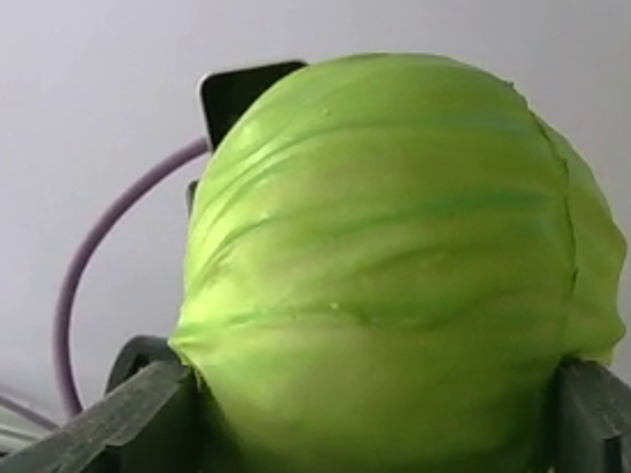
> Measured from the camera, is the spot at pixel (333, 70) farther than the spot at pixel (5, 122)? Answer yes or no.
no
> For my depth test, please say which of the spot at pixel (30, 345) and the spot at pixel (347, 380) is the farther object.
the spot at pixel (30, 345)
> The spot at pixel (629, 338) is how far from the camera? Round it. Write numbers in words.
seventy-one centimetres
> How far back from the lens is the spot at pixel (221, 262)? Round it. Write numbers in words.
fourteen centimetres
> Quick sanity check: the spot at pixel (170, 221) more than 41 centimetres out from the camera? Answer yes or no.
yes
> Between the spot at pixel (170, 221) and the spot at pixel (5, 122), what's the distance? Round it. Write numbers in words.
fourteen centimetres
